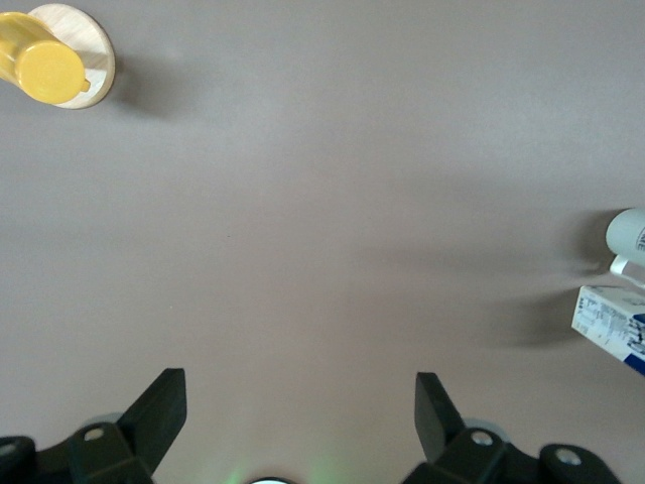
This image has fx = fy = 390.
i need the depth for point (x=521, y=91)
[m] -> 0.539 m.
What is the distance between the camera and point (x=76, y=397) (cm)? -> 67.4 cm.
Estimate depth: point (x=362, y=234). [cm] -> 59.3 cm.
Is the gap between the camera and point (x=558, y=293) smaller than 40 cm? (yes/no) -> No.
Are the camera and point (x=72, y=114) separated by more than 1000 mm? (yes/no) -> No.
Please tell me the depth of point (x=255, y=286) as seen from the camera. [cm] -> 61.7 cm.
